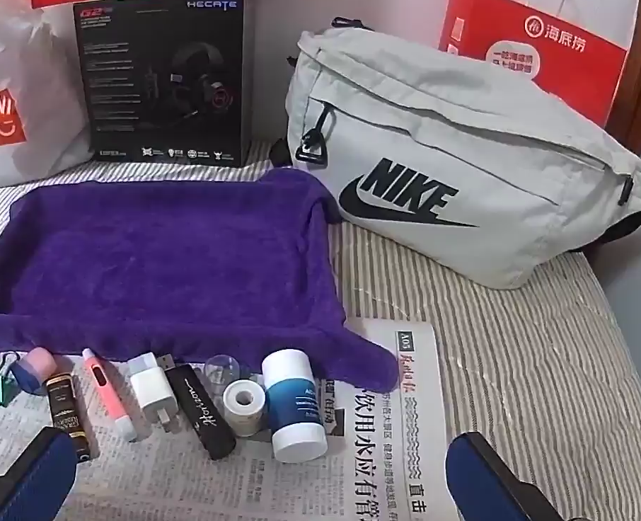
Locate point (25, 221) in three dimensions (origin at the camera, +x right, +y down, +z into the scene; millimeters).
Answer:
(-317, -50, 395)

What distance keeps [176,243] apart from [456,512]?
1.159ft

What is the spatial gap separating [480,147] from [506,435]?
258 mm

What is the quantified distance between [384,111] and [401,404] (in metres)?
0.277

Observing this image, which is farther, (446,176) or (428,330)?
(446,176)

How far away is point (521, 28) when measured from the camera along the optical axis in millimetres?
421

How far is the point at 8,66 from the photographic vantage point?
1.185ft

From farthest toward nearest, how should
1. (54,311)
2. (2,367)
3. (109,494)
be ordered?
(54,311)
(2,367)
(109,494)

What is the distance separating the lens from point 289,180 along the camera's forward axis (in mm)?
472

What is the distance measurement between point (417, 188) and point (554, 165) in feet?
0.455

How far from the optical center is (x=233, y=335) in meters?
0.310

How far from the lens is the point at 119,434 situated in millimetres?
270

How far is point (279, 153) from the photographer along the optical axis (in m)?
0.579

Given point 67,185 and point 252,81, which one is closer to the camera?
point 67,185

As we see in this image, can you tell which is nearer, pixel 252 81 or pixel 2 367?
pixel 2 367

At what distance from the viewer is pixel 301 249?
43.5cm

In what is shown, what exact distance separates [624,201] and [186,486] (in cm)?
49.2

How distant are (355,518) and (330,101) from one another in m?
0.378

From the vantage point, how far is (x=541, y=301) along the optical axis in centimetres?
43.9

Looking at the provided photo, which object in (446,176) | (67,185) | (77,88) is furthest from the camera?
(77,88)

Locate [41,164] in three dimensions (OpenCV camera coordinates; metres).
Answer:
(-0.365, -0.139, 0.486)

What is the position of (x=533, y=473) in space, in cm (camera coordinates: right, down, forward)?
(17.6, 16.2, 28.8)

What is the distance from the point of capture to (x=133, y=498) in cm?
23.4
